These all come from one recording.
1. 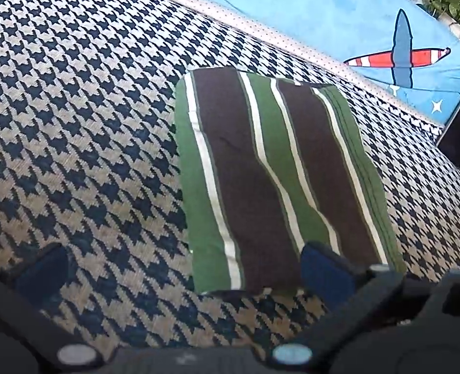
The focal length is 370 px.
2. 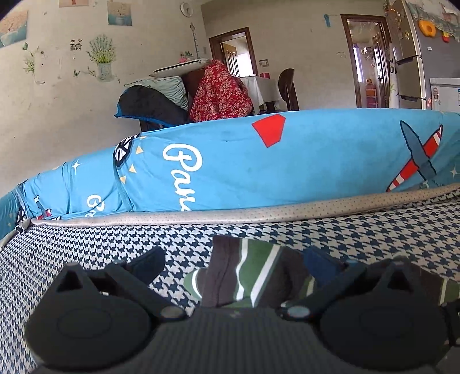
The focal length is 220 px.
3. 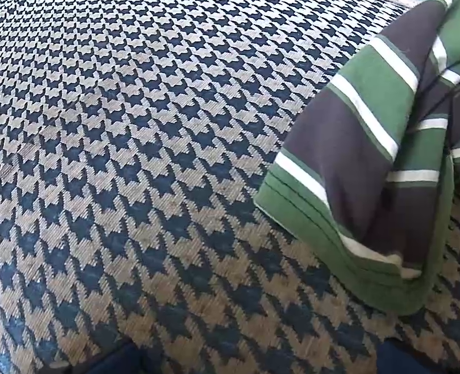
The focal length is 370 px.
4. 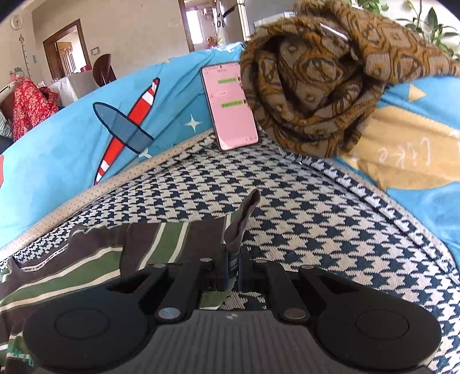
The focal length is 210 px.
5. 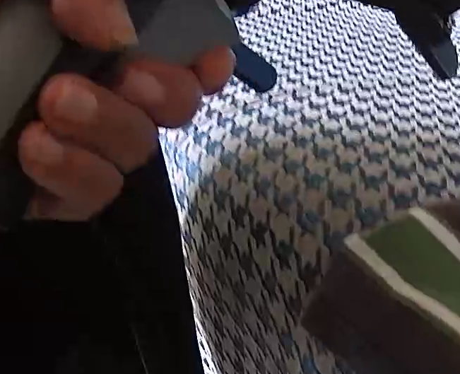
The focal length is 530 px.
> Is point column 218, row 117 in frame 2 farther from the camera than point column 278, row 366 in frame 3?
Yes.
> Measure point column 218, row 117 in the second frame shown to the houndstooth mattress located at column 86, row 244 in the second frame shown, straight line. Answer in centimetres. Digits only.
102.6
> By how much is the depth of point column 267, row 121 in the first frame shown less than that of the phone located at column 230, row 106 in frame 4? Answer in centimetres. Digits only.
6.0
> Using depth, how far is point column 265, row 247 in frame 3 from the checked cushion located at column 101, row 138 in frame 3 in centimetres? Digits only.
13.8
